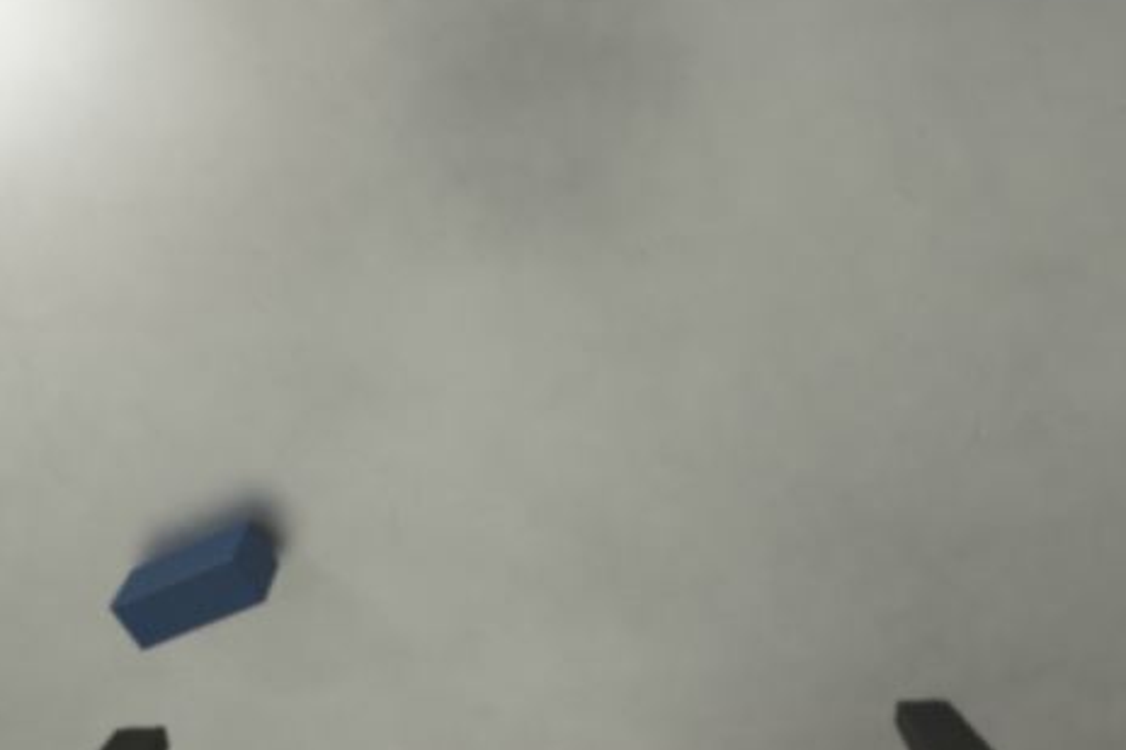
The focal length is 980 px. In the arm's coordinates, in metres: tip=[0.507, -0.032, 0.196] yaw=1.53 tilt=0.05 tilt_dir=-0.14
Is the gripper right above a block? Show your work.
Block: pixel (195, 586)
Where the gripper would land: (515, 264)
Gap right in the picture: about -0.122 m
Gap up in the picture: about -0.108 m
Picture right, in the arm's axes = (cos(yaw), sin(yaw)) = (cos(1.53), sin(1.53)) = (0.041, 0.999)
Picture up, in the arm's axes = (-sin(yaw), cos(yaw)) = (-0.999, 0.041)
Move = gap right * picture right + gap up * picture up = -0.122 * (0.041, 0.999) + (-0.108) * (-0.999, 0.041) = (0.103, -0.126) m
Goal = tip + move = (0.507, -0.032) + (0.103, -0.126) = (0.610, -0.158) m
Distance to move = sqrt(0.103^2 + (-0.126)^2) = 0.163 m
Lined up (within 0.02 m)? 0.163 >= 0.02, so no
